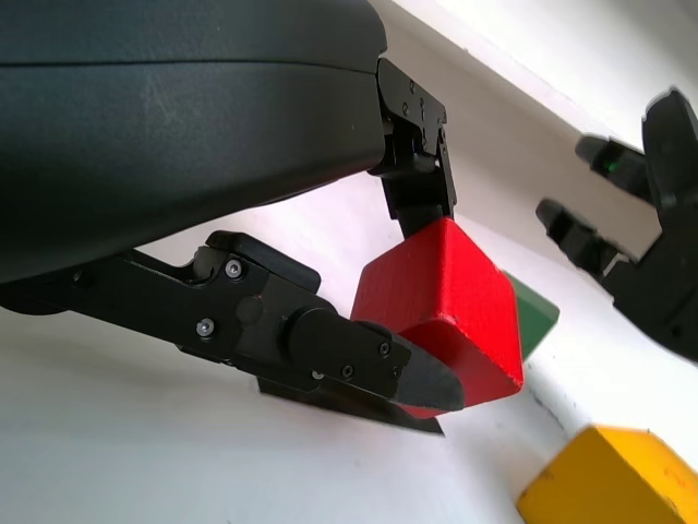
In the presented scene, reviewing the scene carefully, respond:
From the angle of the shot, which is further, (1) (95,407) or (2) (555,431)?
(2) (555,431)

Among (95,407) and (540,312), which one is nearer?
(95,407)

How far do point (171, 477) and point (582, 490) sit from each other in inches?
4.54

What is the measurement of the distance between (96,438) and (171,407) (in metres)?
0.02

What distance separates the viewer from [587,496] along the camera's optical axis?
0.12 metres

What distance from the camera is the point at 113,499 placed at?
0.09 meters

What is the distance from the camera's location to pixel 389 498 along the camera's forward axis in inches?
4.91

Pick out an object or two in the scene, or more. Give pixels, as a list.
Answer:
- red block (448,305)

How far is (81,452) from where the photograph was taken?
0.316 feet

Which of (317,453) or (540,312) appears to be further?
(540,312)

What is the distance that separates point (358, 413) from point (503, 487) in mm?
59

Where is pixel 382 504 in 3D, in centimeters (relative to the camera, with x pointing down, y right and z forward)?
(7.1, 1.0, 12.2)

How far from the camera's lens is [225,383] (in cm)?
13.3

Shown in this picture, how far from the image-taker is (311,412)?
0.459 feet

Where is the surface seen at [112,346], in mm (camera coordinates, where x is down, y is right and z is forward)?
(26, -69, 125)

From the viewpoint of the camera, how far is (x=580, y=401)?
0.808ft

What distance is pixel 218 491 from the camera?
0.10 m

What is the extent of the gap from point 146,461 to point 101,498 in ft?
0.04
